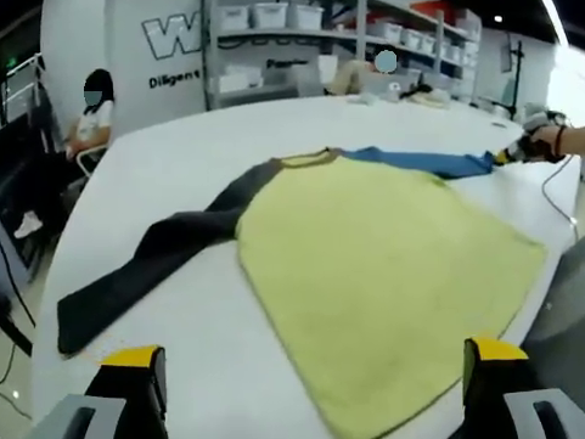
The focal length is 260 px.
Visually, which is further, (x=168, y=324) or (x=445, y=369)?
(x=168, y=324)

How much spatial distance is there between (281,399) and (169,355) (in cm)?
9.8

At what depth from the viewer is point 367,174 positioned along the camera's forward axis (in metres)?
0.415

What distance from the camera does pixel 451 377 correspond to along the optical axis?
5.66 inches

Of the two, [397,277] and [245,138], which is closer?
[397,277]

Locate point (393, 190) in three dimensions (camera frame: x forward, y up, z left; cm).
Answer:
(37.4, 4.6, -15.4)

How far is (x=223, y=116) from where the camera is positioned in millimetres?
896

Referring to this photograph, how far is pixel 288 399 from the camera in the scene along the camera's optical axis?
14.8cm

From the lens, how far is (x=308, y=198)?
35.5 cm

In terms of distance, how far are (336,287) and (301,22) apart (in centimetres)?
242.8

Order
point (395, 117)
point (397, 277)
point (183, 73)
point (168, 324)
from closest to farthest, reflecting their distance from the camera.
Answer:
point (168, 324) → point (397, 277) → point (395, 117) → point (183, 73)

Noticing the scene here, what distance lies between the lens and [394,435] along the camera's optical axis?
0.117m

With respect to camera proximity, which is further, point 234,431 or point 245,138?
point 245,138

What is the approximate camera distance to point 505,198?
35.8 cm

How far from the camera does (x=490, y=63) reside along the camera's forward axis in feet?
10.771

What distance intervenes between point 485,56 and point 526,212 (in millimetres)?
5559

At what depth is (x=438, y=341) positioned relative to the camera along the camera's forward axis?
0.566 ft

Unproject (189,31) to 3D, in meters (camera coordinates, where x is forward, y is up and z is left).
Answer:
(1.899, 1.850, 1.060)

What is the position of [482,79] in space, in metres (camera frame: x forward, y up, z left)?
(3.563, 2.871, -3.708)

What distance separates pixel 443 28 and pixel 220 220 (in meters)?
4.159

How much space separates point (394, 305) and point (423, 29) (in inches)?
172.97

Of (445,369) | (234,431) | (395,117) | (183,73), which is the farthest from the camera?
(183,73)

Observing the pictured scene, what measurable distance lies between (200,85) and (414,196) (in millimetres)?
2591
